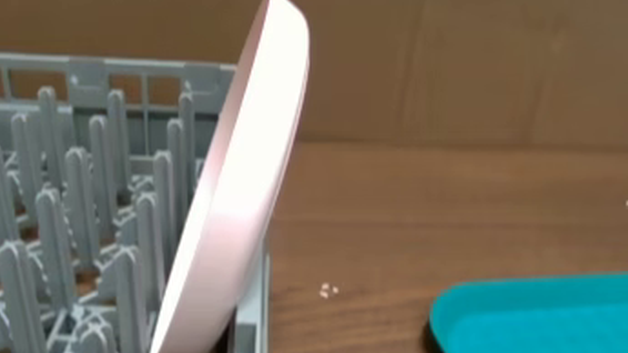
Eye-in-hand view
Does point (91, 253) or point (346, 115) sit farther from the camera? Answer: point (346, 115)
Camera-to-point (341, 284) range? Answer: 40.8 cm
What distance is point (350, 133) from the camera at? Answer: 63.2 cm
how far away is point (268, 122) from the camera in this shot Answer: 19.4 cm
